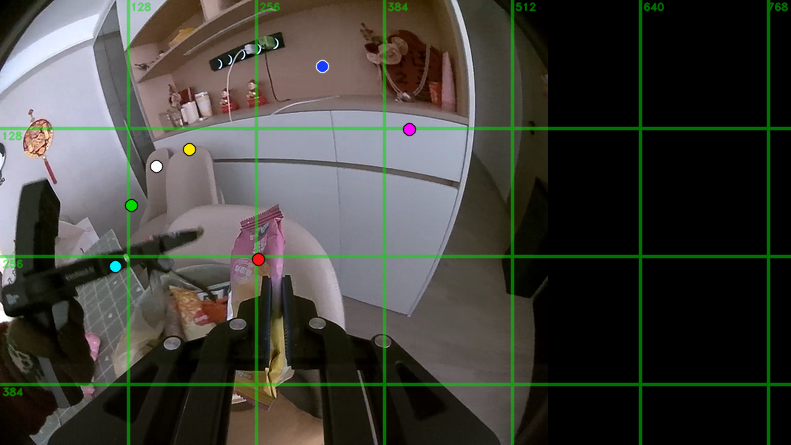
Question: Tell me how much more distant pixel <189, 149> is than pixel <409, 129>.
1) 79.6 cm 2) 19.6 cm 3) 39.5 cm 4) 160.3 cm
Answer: 3

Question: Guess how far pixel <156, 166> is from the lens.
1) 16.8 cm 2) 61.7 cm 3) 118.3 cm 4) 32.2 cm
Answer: 3

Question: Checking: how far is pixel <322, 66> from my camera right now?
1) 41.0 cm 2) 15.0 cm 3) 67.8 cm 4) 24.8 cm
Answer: 3

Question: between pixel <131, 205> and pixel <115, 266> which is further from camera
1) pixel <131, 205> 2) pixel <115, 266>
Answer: 1

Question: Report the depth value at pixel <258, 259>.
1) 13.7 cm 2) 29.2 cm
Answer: 1

